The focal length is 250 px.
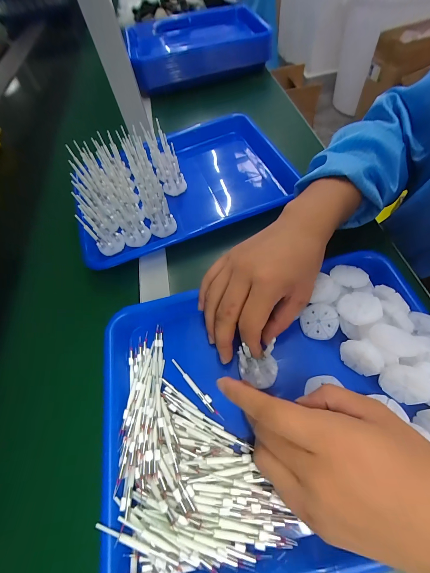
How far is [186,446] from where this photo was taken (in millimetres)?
231

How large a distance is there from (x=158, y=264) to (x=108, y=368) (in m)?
0.15

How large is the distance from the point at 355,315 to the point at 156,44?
80.6 cm

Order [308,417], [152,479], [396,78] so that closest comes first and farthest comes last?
[308,417] < [152,479] < [396,78]

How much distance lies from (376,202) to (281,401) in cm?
24.3

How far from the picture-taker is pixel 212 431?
0.774 feet

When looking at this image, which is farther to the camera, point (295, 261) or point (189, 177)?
point (189, 177)

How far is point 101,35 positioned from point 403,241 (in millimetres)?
489

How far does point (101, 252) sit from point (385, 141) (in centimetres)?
37.6

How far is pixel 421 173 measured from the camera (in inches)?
11.52

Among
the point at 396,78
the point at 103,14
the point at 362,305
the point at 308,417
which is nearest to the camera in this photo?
the point at 308,417

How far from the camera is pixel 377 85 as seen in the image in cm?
132.4

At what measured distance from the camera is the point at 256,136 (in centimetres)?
47.0

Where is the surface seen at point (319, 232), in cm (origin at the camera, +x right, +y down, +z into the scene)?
(10.4, -5.4, 25.2)

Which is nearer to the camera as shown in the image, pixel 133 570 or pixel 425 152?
pixel 133 570

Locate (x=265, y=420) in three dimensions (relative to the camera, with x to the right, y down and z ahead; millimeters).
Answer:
(36, 96, 183)

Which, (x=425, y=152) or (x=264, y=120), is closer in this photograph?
(x=425, y=152)

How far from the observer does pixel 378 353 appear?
0.749 ft

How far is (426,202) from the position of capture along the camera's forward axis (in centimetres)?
27.1

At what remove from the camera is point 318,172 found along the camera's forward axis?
0.953 feet

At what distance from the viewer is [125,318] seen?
0.952 feet

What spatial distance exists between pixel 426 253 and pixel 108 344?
1.244 feet

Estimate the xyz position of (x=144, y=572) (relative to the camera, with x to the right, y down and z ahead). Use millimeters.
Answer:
(-52, 209, 186)
